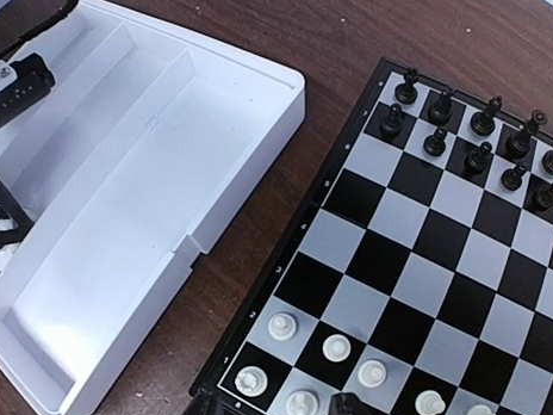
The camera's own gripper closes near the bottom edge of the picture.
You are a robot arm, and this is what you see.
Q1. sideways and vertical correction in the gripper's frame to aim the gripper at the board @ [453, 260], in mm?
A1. The gripper should go 114 millimetres right and 43 millimetres down.

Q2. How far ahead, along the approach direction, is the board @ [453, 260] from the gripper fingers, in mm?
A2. Around 136 millimetres to go.

